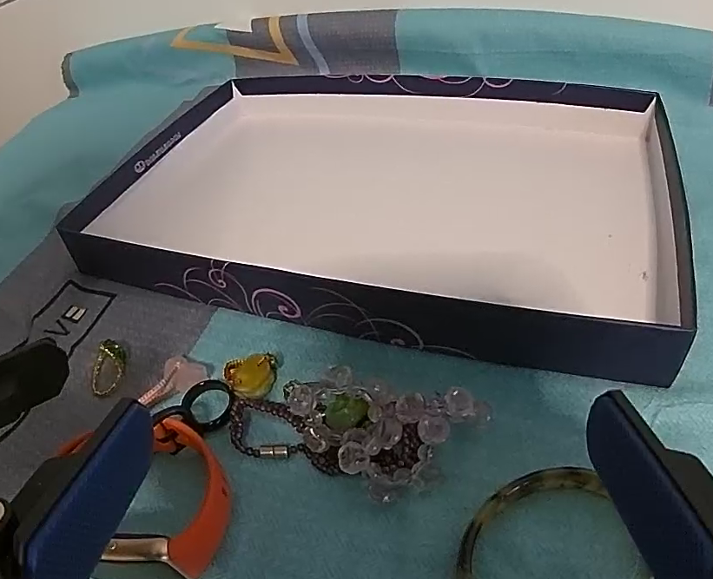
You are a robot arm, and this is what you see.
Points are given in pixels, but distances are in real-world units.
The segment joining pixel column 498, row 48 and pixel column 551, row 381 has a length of 292 mm.
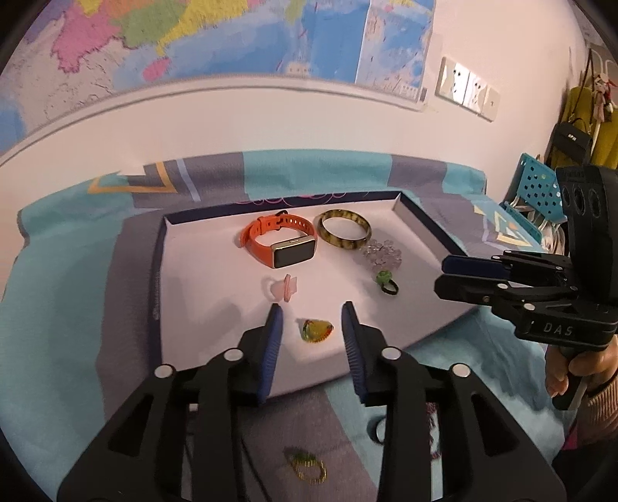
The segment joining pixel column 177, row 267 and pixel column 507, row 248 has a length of 476 mm.
